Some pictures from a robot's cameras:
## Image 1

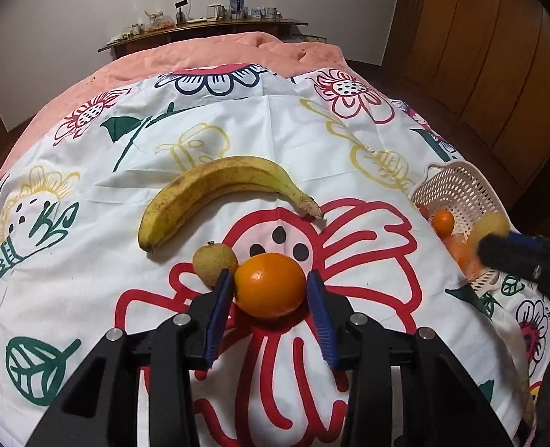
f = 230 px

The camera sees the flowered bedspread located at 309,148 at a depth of 194 mm.
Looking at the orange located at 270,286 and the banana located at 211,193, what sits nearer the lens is the orange.
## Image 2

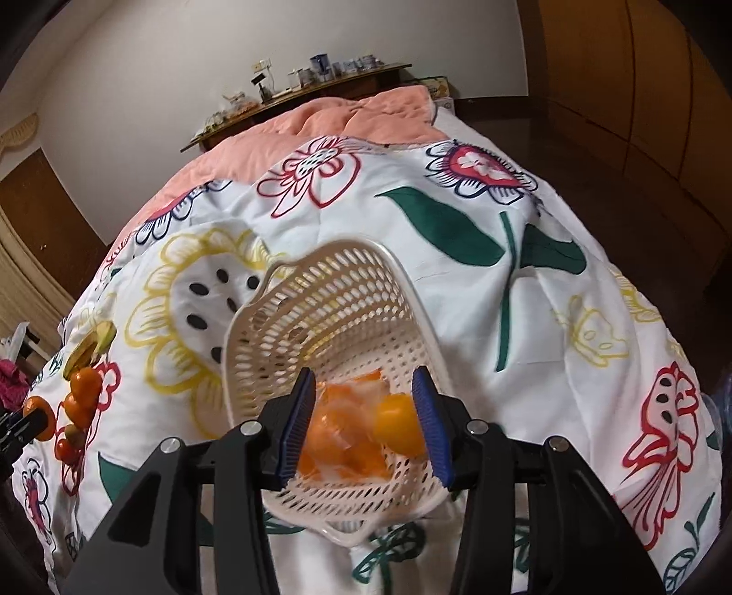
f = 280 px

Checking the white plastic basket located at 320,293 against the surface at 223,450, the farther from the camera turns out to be the white plastic basket located at 320,293.
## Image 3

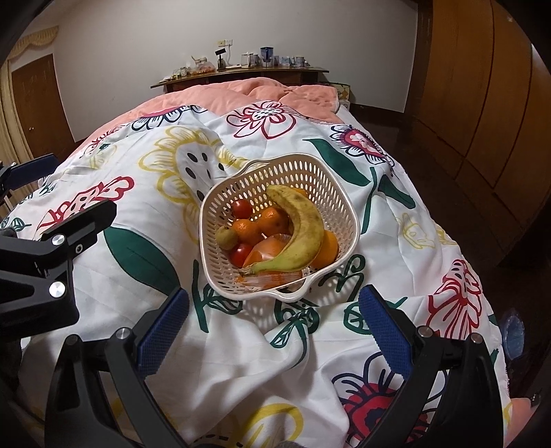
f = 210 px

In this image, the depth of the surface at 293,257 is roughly 197 mm.
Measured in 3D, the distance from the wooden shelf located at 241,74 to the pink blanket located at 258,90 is 1506 mm.
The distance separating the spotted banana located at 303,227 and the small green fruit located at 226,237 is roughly 93 mm.
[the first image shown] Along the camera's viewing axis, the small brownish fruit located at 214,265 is 126 mm out.
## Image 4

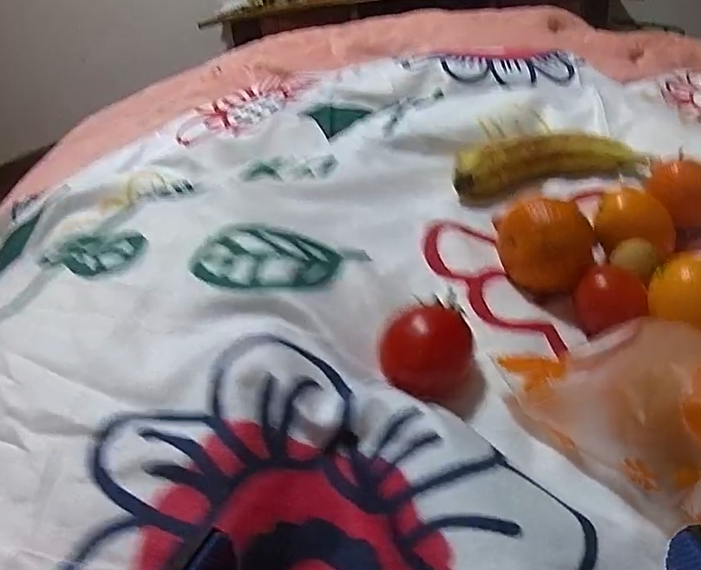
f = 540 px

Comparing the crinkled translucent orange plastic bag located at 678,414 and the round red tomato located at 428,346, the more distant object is the round red tomato.
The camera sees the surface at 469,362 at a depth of 159 mm.
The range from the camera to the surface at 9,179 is 3070 mm.
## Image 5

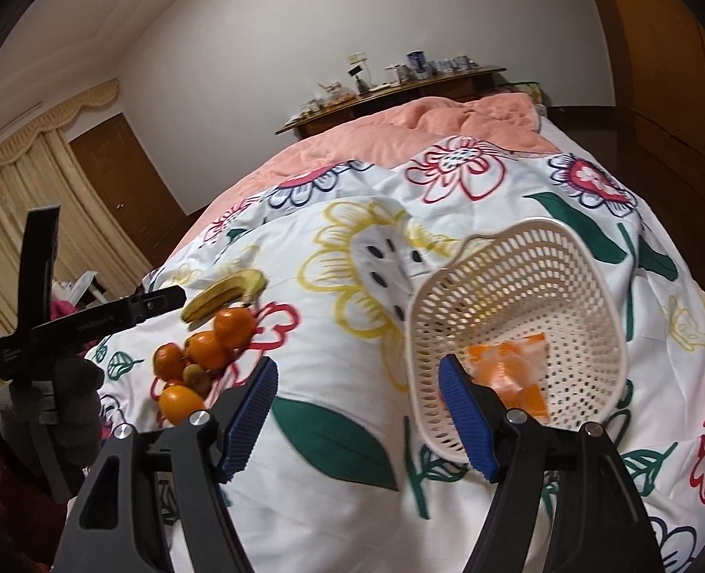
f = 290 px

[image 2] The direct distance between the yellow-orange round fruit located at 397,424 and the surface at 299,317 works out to 112 mm.
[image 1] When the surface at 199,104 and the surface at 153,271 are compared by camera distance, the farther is the surface at 199,104.
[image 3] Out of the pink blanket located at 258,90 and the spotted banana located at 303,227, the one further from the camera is the pink blanket.
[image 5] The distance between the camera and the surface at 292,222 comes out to 354 mm.
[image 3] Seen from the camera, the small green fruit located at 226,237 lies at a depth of 246 mm.
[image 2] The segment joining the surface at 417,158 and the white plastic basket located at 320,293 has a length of 356 mm.
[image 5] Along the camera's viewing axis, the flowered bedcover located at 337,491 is 123 mm out.
